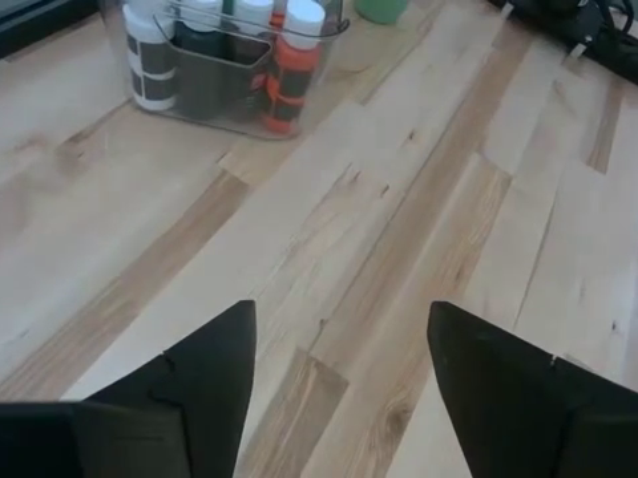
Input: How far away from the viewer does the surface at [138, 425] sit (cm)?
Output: 4.3 centimetres.
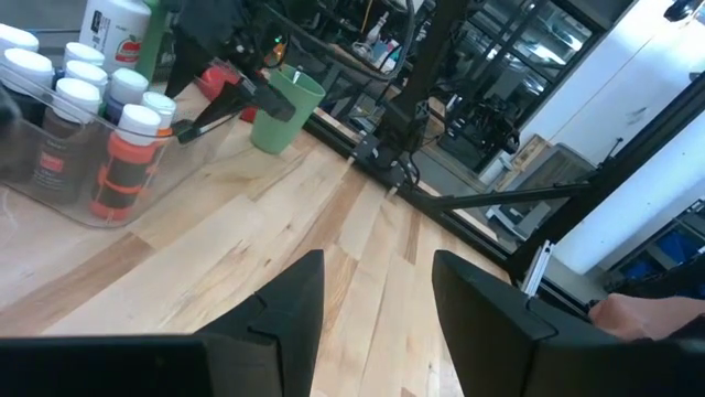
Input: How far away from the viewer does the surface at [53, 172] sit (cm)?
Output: 27.2 centimetres.
